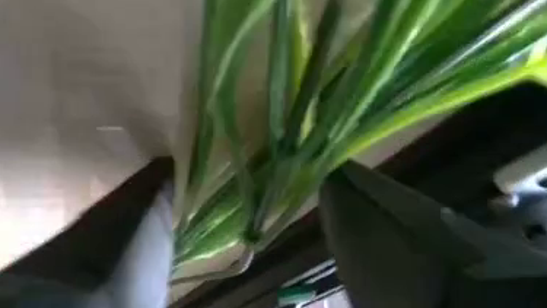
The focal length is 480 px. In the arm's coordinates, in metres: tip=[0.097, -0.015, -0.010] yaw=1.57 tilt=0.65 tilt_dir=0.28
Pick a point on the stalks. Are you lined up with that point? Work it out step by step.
Stalks: at (242, 221)
Spot straight below the gripper: (251, 172)
Error right in the picture ≈ -0.003 m
Error up in the picture ≈ -0.006 m
Picture right, in the arm's axes = (cos(yaw), sin(yaw)) = (cos(1.57), sin(1.57)) = (0.001, 1.000)
Picture up, in the arm's axes = (-sin(yaw), cos(yaw)) = (-1.000, 0.001)
Move = error right · picture right + error up · picture up = -0.003 · (0.001, 1.000) + (-0.006) · (-1.000, 0.001) = (0.006, -0.003) m
New position = tip + move = (0.097, -0.015) + (0.006, -0.003) = (0.103, -0.018) m
Distance to move = √(0.006² + (-0.003)²) = 0.007 m
Lined up (within 0.02 m)? 0.007 < 0.02, so yes
